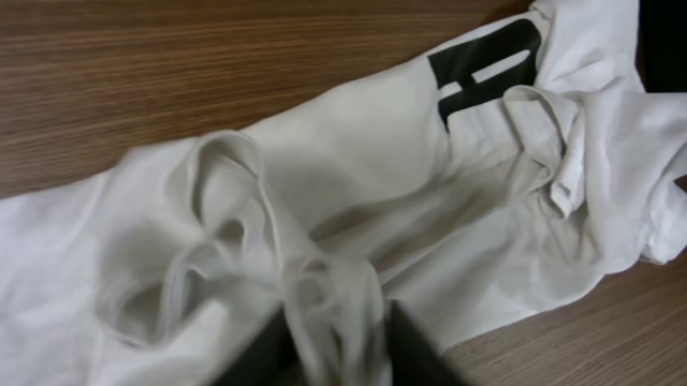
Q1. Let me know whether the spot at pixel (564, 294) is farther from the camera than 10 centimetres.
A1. Yes

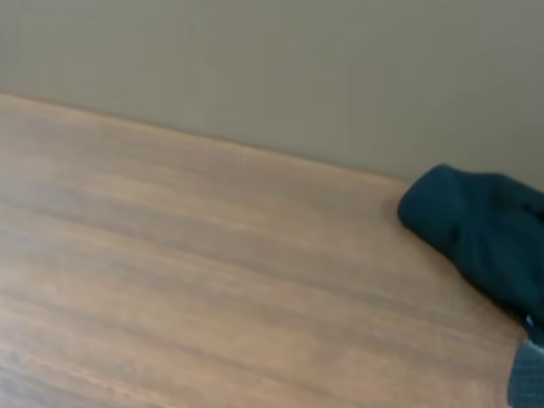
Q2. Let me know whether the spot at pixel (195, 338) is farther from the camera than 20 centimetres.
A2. Yes

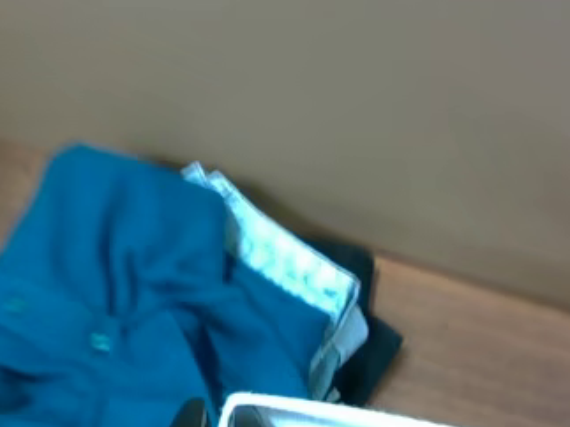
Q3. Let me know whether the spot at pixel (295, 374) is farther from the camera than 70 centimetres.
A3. No

